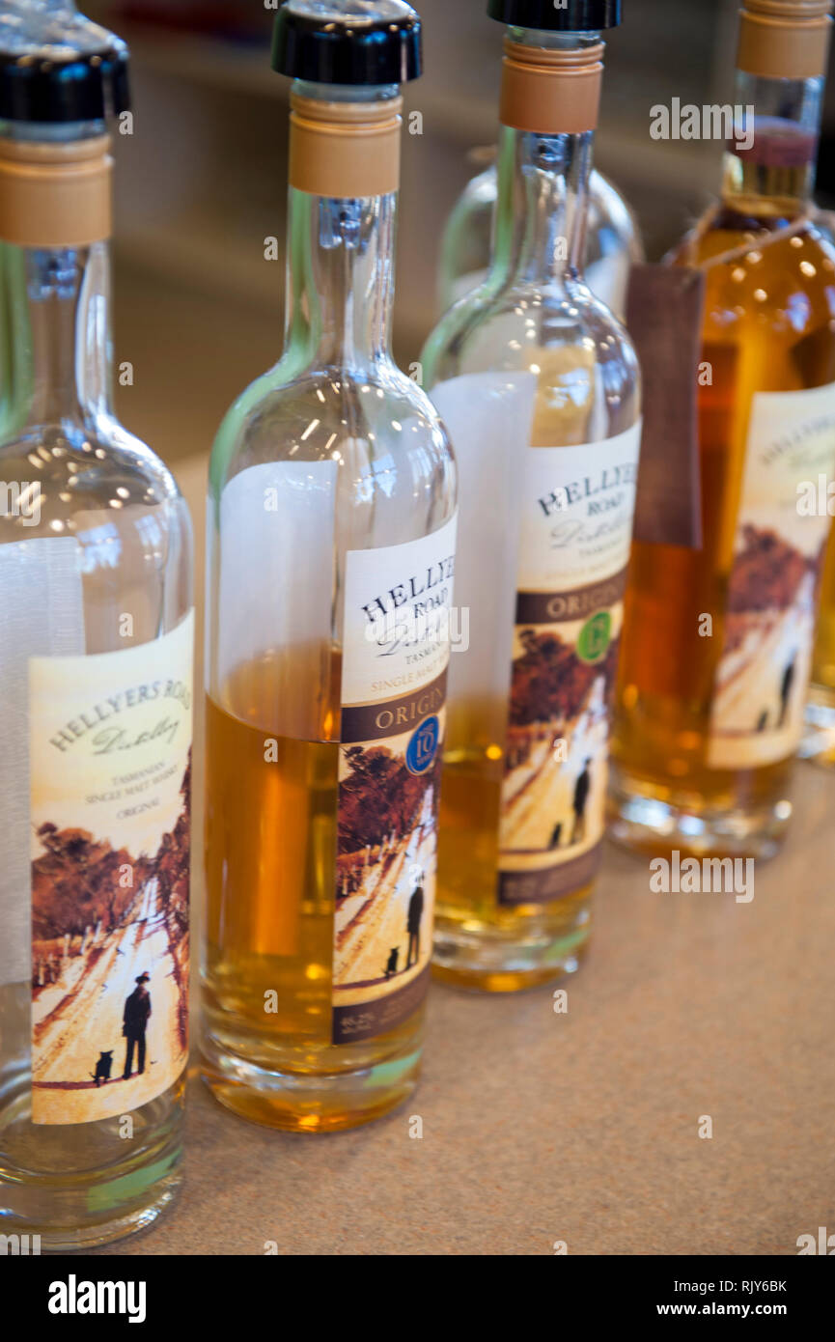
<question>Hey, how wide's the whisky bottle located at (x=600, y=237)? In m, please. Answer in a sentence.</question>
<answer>In reality, the whisky bottle located at (x=600, y=237) is 0.077 m wide.</answer>
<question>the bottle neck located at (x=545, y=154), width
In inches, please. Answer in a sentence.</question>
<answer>Side to side, the width of the bottle neck located at (x=545, y=154) is about 1.1 in.</answer>
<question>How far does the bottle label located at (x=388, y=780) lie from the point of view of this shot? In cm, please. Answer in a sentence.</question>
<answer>The bottle label located at (x=388, y=780) sits 74.1 cm from the camera.</answer>
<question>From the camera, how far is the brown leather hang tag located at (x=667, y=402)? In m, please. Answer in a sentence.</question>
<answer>The depth of the brown leather hang tag located at (x=667, y=402) is 0.867 m.</answer>
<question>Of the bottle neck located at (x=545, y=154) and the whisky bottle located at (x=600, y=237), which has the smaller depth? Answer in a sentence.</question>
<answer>Checking the bottle neck located at (x=545, y=154) against the whisky bottle located at (x=600, y=237), the one with less depth is the bottle neck.</answer>
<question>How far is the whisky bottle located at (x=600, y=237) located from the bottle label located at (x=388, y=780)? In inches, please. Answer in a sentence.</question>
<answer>The estimated distance from the bottle label located at (x=388, y=780) to the whisky bottle located at (x=600, y=237) is 12.2 in.</answer>
